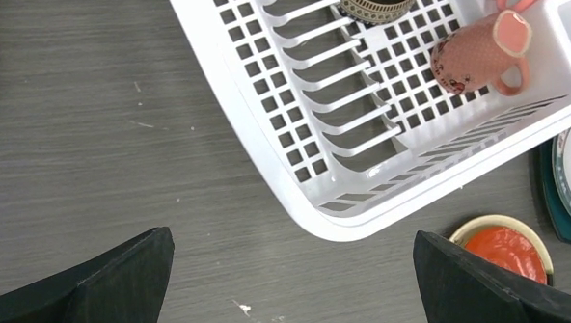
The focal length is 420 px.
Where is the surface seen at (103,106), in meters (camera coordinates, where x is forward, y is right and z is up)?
(0.413, -0.176, 0.053)

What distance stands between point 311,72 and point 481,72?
0.174 meters

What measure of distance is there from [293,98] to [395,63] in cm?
12.3

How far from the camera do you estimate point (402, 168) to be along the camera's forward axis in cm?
44.1

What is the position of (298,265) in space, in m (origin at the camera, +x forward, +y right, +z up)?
(0.430, 0.014, -0.109)

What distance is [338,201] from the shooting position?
38.8cm

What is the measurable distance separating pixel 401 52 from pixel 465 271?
0.412m

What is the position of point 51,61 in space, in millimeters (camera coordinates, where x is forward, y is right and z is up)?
(409, -224, 96)

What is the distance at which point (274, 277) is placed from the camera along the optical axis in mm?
424

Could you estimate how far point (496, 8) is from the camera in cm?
44.8

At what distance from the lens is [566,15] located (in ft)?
1.312

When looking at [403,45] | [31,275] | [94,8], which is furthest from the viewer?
[403,45]

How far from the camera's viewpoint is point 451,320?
0.107 m

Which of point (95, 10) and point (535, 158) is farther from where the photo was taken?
point (535, 158)

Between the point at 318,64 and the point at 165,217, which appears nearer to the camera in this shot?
the point at 165,217

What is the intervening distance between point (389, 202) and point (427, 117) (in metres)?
0.205

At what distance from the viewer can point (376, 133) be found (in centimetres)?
46.0

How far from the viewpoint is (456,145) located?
39.6 centimetres

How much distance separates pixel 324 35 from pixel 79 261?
1.105 feet

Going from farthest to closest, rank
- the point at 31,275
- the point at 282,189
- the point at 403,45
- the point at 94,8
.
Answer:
1. the point at 403,45
2. the point at 94,8
3. the point at 31,275
4. the point at 282,189

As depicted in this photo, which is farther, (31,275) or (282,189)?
(31,275)

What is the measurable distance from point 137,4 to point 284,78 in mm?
164

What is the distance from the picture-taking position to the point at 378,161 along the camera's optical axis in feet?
1.490
